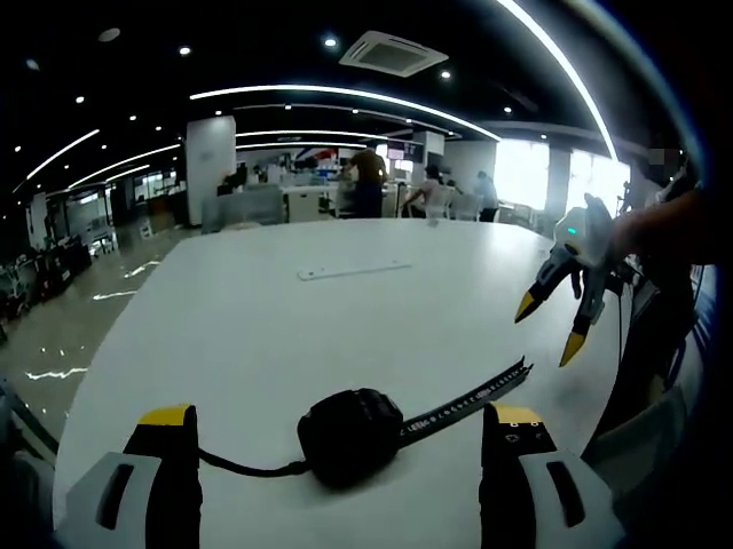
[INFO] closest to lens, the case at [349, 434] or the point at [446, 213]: The case at [349, 434].
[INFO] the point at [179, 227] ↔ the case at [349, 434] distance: 6.152 m.
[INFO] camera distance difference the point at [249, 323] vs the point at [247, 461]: 0.205 m.
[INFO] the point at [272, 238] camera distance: 0.838 m.
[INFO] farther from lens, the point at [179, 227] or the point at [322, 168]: The point at [322, 168].
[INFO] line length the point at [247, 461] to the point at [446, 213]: 3.563 m.
